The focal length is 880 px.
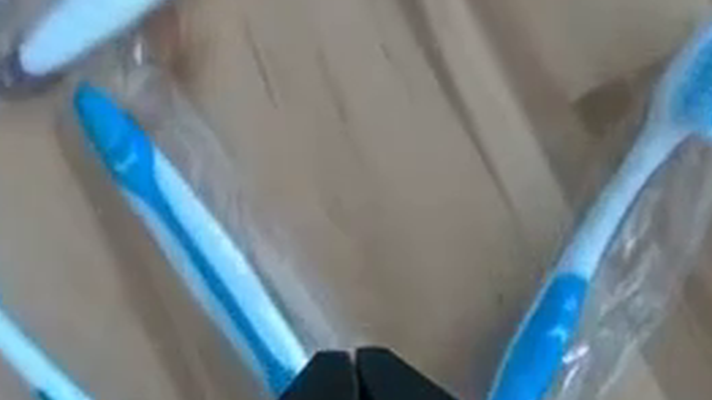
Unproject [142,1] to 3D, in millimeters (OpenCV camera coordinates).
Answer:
(-46, -43, 189)

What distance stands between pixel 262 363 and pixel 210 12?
77 millimetres

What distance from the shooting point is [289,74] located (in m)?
0.192

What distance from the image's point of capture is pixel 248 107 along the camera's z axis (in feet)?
0.631

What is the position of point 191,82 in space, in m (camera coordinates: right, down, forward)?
(-0.037, -0.026, 0.194)

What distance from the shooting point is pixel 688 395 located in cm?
18.1

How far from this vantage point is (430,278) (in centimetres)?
18.6

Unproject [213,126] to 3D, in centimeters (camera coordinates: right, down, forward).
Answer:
(-3.2, -1.6, 19.3)

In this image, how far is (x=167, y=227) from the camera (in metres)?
0.189

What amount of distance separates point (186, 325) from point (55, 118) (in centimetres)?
5.5

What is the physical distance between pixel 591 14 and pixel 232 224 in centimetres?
8.7

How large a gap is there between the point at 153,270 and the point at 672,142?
0.363 ft

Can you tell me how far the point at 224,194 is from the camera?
0.628 feet

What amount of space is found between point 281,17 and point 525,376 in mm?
91

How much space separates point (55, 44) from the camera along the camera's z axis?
0.191 meters

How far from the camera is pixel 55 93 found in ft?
0.642

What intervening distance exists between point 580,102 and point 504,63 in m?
0.017

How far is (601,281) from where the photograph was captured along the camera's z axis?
7.22 inches
